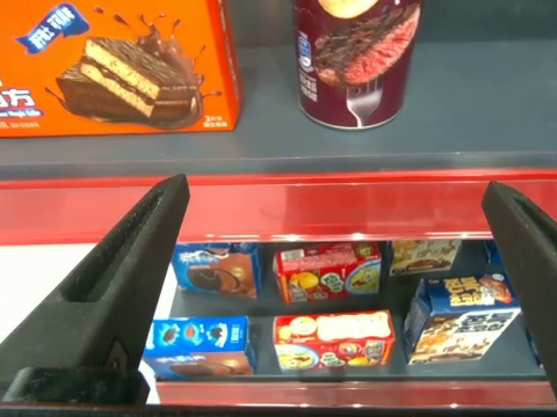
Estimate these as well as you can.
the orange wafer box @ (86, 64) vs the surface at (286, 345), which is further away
surface at (286, 345)
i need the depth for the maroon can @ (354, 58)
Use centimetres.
19.3
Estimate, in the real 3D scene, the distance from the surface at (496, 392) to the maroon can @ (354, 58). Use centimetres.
49.7
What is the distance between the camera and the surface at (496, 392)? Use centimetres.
47.8
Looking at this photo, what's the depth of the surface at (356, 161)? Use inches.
8.3
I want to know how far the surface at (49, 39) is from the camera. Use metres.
0.200
